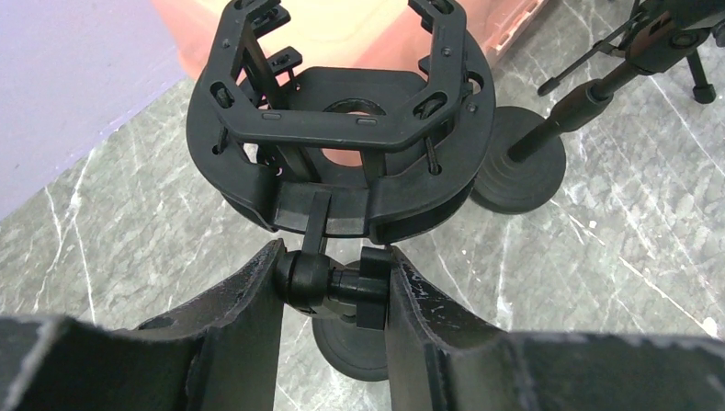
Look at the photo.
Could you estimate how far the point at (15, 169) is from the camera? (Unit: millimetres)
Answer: 417 mm
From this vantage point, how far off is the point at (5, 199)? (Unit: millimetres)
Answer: 431 mm
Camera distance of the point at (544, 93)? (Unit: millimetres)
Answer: 433 mm
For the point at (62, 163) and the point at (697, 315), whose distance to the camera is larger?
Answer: the point at (62, 163)
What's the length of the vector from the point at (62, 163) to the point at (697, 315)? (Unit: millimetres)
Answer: 671 mm
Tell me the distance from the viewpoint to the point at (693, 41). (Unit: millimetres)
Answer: 188 mm
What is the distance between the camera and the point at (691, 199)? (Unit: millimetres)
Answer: 389 mm
